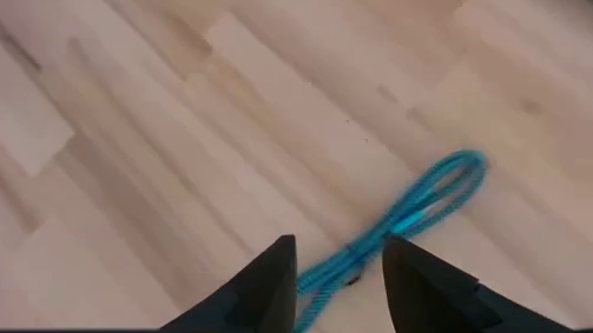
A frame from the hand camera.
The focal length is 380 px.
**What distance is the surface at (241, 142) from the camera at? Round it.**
~0.22 metres

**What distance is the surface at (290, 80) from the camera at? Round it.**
~0.22 metres

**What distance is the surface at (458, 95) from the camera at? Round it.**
~0.21 metres

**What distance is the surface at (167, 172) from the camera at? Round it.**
~0.23 metres

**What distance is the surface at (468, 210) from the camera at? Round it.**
~0.20 metres

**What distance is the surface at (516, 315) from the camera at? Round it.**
~0.06 metres

